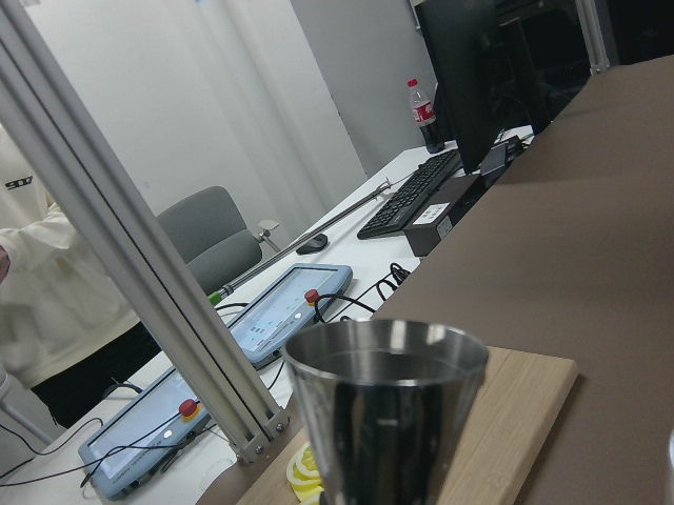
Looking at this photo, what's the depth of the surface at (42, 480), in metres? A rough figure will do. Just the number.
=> 0.94
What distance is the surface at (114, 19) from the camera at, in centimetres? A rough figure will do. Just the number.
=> 235
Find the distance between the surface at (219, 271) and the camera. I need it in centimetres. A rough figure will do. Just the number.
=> 220
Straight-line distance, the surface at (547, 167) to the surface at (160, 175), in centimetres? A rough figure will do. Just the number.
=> 210
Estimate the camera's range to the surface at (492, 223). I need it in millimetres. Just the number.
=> 789
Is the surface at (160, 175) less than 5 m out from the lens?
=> yes
